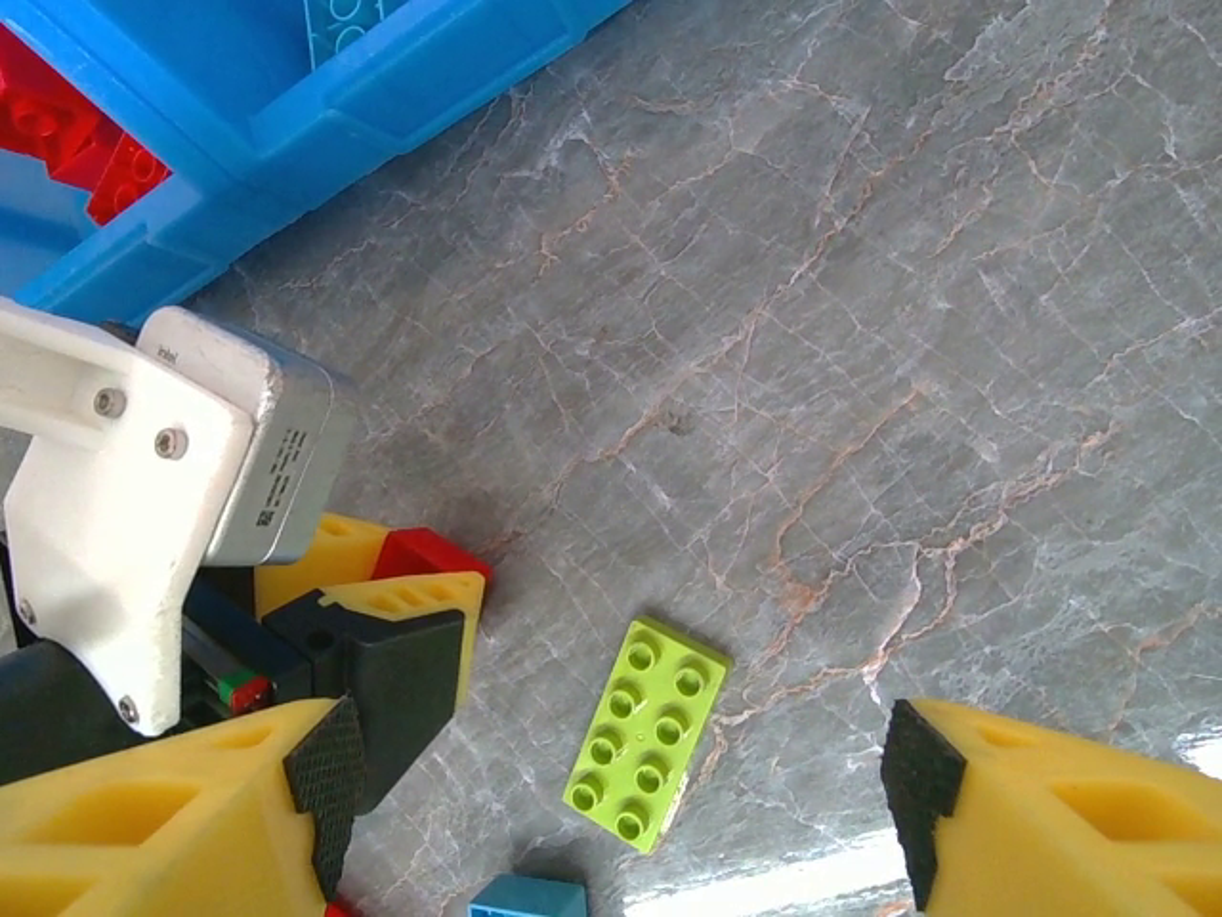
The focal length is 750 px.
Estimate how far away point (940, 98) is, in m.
0.205
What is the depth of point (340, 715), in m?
0.087
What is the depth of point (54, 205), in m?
0.328
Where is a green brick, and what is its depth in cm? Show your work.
Pixel: (631, 772)
Edge pixels: (607, 829), (685, 638)
Size in the image = √((685 − 607)² + (829 − 638)²) = 206 px
Actual size ≈ 6.4 cm
Distance from the camera = focal length × actual size ÷ size in the image = 750 × 6.4 ÷ 206 = 23.3 cm
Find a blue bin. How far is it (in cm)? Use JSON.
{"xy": [260, 134], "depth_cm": 22.3}
